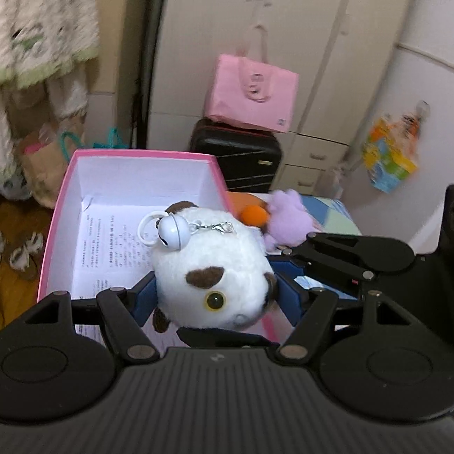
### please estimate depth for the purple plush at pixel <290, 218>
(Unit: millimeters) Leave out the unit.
406

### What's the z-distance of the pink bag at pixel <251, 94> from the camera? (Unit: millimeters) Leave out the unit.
885

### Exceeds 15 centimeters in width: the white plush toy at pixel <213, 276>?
no

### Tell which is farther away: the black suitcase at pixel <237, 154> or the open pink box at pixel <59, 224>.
black suitcase

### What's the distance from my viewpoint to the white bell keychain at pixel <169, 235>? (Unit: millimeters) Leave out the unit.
134

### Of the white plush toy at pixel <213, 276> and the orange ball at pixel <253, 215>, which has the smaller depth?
white plush toy

